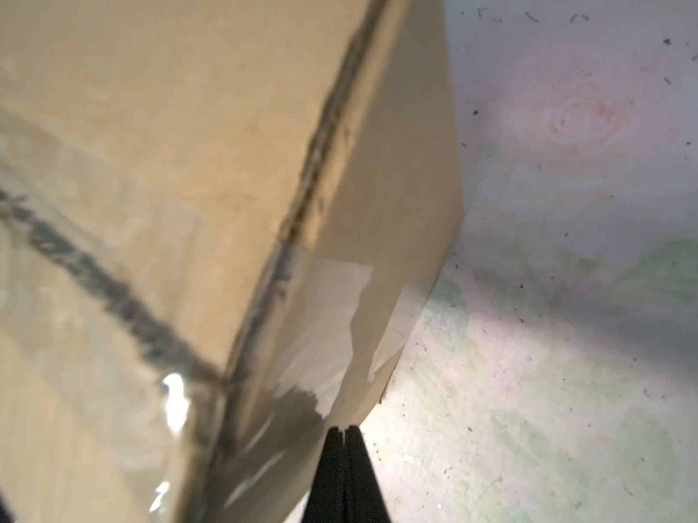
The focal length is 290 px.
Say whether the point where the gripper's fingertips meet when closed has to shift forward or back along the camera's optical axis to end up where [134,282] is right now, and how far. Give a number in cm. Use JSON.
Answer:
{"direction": "back", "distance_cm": 4.2}

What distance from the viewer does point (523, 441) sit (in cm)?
17.4

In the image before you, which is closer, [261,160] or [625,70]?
[261,160]

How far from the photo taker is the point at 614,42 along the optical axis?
0.179 m

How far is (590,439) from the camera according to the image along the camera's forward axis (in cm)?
16.4

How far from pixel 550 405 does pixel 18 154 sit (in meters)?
0.238

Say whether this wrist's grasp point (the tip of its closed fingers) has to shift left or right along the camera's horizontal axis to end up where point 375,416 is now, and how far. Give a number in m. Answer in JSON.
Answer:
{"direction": "right", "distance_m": 0.023}

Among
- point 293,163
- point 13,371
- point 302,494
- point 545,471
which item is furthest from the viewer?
point 545,471

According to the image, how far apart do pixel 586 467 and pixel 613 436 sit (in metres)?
0.022

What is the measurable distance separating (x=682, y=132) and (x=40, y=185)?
10.52 inches

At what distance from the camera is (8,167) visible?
0.061 metres

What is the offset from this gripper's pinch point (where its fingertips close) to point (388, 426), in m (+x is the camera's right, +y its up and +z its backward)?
(0.031, -0.052, -0.108)

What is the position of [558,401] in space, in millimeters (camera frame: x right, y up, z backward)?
(120, -75, -170)

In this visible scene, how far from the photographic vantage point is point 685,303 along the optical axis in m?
0.156

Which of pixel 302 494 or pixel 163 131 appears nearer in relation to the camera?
pixel 163 131

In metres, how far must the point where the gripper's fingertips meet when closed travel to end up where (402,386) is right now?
0.117

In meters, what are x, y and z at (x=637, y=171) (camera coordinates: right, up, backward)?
(0.158, 0.047, -0.169)

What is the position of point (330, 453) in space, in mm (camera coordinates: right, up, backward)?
(-5, -49, -78)

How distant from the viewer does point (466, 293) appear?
192 mm

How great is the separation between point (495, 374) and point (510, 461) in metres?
0.048

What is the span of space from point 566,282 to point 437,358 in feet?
0.281

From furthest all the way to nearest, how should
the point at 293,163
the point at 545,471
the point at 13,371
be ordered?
1. the point at 545,471
2. the point at 13,371
3. the point at 293,163

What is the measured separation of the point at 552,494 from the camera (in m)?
0.167

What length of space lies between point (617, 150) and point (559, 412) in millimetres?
143

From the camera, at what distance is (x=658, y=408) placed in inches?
6.13

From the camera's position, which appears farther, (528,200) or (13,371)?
(528,200)

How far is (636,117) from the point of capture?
0.564 feet
